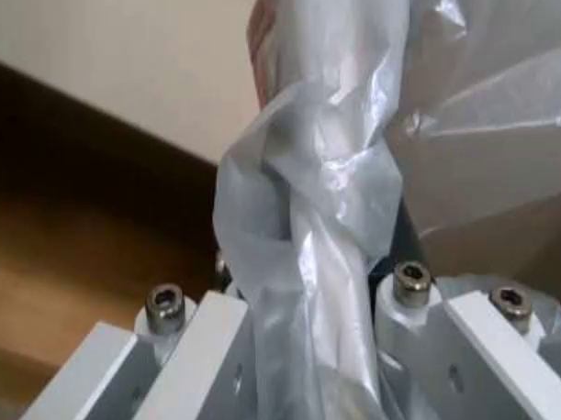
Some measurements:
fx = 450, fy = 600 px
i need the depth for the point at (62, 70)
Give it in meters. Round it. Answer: 0.29 m from the camera.
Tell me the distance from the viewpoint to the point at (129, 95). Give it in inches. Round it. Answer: Roughly 12 in.
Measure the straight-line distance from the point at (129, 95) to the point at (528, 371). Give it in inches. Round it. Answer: Straight line: 11 in.
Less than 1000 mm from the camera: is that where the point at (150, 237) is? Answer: yes
